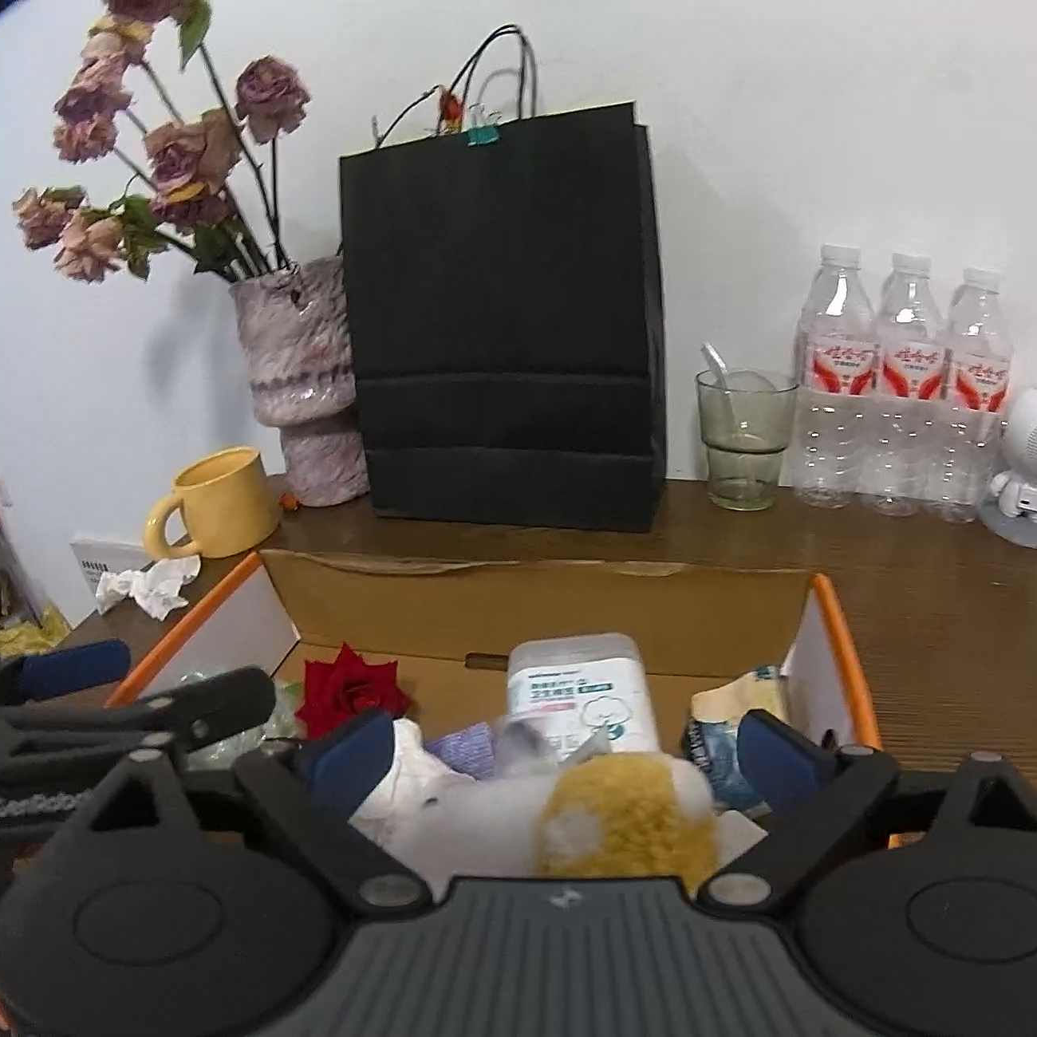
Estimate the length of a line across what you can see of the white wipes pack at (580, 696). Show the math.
Real size ~ 6.3 cm
Opposite edges: (506, 706), (648, 688)
Size in pixels = sqrt((648 - 506)**2 + (706 - 688)**2) = 143 px
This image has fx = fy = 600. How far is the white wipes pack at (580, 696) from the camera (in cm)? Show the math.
Depth = focal length * real size / size in pixels = 600 * 6.3 / 143 = 26.4 cm
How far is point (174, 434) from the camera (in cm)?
71.5
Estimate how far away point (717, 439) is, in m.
0.466
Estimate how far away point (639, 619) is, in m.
0.307
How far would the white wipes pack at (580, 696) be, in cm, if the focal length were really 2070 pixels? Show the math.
Depth = focal length * real size / size in pixels = 2070 * 6.3 / 143 = 91.2 cm
